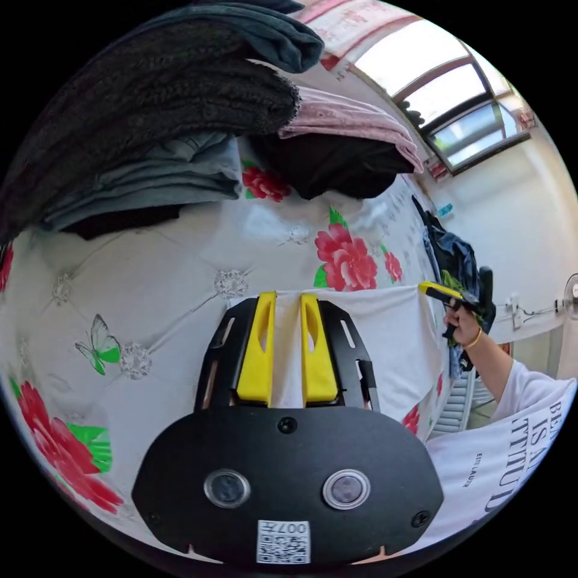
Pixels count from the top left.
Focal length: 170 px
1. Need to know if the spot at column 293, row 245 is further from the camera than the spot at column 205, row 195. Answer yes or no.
Yes
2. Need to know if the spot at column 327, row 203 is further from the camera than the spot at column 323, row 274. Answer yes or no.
Yes
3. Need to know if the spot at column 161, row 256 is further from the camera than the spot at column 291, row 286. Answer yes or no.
No
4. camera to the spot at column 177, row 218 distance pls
15.3 centimeters
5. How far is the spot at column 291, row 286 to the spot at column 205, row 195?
14.3 centimeters
